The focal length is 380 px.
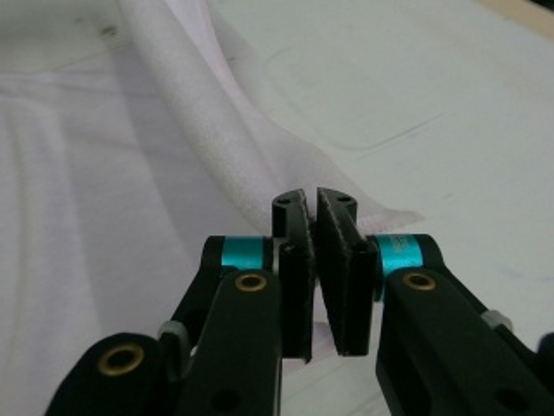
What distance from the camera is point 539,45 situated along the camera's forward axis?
325 millimetres

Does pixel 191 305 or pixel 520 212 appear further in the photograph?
pixel 520 212

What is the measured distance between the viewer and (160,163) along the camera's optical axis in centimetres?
27.7

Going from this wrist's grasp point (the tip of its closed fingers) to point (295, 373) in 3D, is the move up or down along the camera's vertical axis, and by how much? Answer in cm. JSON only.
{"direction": "down", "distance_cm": 7.6}

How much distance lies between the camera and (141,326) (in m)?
0.206

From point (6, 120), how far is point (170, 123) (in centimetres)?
15.2

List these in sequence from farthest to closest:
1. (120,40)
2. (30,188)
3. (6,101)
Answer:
(120,40) → (6,101) → (30,188)

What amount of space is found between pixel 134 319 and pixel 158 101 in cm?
19.1

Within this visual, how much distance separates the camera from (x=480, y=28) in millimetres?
346

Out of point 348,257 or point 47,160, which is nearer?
point 348,257

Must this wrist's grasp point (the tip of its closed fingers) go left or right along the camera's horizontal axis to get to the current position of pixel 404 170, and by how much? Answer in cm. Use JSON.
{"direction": "right", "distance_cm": 7.9}

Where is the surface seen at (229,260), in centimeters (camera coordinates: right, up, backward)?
(-1.1, -1.2, -8.6)

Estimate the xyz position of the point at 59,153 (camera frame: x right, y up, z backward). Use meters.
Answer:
(-0.171, 0.043, -0.292)

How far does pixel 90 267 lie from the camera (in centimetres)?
23.0

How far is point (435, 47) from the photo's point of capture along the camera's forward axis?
0.333 m

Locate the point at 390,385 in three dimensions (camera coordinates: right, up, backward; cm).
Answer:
(2.2, -3.4, -7.2)

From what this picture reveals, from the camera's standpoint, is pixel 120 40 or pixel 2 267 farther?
pixel 120 40

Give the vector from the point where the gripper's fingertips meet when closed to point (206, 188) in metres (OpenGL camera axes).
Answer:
(-0.056, 0.020, -0.148)

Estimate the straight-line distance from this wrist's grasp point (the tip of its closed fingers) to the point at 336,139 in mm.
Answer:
179

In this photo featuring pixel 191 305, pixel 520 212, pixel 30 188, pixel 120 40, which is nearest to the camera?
pixel 191 305

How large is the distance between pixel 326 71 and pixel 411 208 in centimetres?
15.1

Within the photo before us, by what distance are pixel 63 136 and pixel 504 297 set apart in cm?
33.2

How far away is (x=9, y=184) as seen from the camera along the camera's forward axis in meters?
0.276

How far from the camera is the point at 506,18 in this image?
1.157 feet

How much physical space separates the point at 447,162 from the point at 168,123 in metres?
0.212

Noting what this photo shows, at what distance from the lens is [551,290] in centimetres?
20.4

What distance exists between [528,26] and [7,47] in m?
0.521
